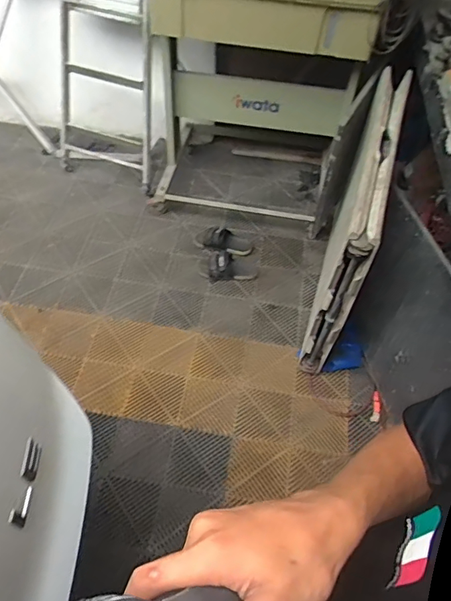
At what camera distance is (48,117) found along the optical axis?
7.164 ft

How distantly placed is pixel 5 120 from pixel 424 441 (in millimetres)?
2551

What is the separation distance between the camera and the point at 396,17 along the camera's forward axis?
1.344 metres

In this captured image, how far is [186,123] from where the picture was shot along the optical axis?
83.77 inches

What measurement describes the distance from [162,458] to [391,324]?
83.2cm

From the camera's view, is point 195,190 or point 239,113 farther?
point 195,190

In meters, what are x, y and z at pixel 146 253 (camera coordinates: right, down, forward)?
(-0.332, -0.199, 1.958)

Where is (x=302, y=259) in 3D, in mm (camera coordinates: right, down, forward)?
(317, -168, 1923)

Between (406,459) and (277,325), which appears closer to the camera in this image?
(406,459)

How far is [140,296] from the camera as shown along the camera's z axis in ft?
6.116

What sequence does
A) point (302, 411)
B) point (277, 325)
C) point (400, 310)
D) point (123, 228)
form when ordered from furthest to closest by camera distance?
point (123, 228), point (277, 325), point (302, 411), point (400, 310)

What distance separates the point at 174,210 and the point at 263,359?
78.5cm

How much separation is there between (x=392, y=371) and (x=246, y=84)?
1205 millimetres

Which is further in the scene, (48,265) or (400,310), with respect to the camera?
(48,265)

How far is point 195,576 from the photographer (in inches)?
10.77

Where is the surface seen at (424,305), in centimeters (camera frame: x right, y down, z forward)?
(53.7, 1.3, 126.5)

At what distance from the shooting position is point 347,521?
318 mm

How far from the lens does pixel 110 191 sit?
7.320 feet

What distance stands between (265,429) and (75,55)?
1640mm

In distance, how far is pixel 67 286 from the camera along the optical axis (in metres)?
1.879

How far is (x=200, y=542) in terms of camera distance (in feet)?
0.919

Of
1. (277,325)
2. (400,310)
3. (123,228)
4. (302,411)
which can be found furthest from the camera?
(123,228)

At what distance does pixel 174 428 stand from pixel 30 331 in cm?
66.8
